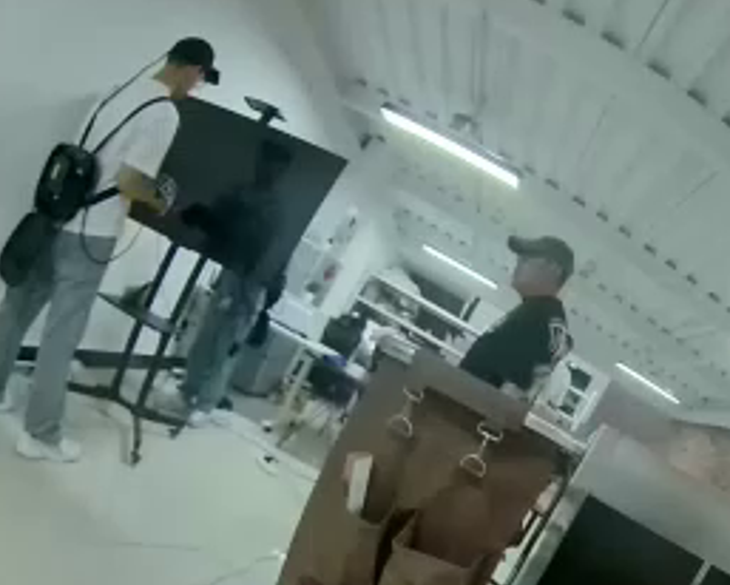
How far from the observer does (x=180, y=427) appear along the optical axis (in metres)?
2.554

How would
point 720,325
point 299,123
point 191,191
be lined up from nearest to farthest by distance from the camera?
point 191,191 < point 720,325 < point 299,123

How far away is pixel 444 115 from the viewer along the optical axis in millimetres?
3623

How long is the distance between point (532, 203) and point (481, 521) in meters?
3.850

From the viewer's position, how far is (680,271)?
2992 mm

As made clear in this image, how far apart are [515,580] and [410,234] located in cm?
462.1

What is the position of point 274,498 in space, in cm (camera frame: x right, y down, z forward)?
(-55.0, 104.5, 226.2)

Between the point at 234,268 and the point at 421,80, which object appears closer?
the point at 234,268

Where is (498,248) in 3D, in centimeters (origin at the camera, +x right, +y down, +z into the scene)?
(133.2, -50.5, 455.0)

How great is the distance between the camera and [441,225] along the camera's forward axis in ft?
15.621

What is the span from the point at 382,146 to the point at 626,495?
4792mm

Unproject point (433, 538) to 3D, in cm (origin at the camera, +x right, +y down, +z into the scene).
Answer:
(6.4, 28.5, 45.7)

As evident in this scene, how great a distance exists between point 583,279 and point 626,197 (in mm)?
1413

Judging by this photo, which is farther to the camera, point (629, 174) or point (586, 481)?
point (629, 174)

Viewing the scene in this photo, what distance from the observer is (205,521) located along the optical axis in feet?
5.824

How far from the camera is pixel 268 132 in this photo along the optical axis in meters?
2.358

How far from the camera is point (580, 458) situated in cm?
38.8

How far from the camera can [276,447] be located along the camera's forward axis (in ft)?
9.865

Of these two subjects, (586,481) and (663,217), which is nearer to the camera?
(586,481)

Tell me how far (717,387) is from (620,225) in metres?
1.982

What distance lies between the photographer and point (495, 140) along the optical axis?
3454mm

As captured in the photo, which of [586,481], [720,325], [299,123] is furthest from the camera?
[299,123]

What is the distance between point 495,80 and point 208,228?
1891 millimetres
